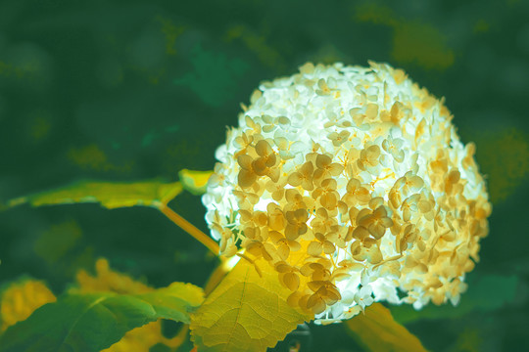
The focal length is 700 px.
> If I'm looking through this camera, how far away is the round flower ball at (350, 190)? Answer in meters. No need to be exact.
Somewhere near 0.35 m.
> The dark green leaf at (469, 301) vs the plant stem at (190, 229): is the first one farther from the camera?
Yes.
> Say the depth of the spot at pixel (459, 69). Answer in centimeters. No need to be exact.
The camera is 65 cm from the spot at pixel (459, 69).
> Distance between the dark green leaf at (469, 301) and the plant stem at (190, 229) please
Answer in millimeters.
249 mm
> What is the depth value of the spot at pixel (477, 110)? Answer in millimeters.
It's 644 mm away.
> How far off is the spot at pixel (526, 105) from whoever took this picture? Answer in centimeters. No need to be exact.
The camera is 65 cm from the spot at pixel (526, 105).
